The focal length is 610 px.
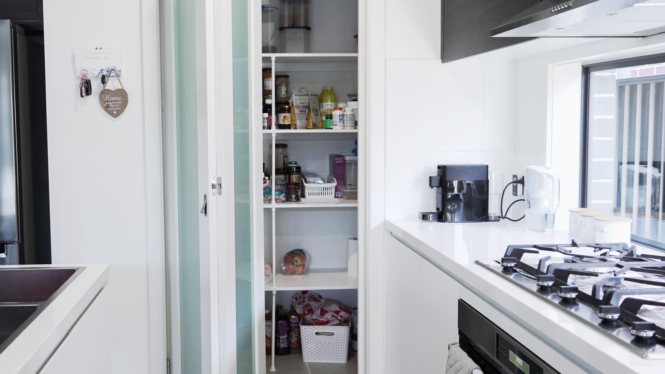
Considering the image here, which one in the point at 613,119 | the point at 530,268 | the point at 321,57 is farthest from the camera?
the point at 321,57

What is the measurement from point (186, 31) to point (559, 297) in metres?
1.76

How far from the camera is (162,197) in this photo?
273cm

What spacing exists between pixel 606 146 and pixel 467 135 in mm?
583

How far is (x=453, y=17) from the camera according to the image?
2740 millimetres

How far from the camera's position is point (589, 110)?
2.69 meters

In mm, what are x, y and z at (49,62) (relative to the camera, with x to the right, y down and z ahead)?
(-1257, -552, 2612)

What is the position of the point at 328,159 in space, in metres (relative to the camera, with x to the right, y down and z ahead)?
(-0.03, -0.17, 3.70)

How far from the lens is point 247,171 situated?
2.67 m

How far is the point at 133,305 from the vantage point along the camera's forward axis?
2742 millimetres

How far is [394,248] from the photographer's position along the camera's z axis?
2.77 metres

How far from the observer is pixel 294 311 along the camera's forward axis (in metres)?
3.80

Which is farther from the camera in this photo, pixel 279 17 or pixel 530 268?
pixel 279 17

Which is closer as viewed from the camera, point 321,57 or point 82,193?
point 82,193

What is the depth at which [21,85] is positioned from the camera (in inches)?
100

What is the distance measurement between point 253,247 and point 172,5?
1116 mm

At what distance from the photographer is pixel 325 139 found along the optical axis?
370 cm

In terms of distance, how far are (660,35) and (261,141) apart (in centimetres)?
153

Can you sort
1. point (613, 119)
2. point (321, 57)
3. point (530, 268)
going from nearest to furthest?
point (530, 268) → point (613, 119) → point (321, 57)

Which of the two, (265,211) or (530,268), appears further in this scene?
(265,211)

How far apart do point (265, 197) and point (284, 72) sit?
0.77 meters

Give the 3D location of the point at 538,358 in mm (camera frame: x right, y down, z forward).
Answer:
(488, 409, 1534)

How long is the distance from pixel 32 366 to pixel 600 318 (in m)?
1.17
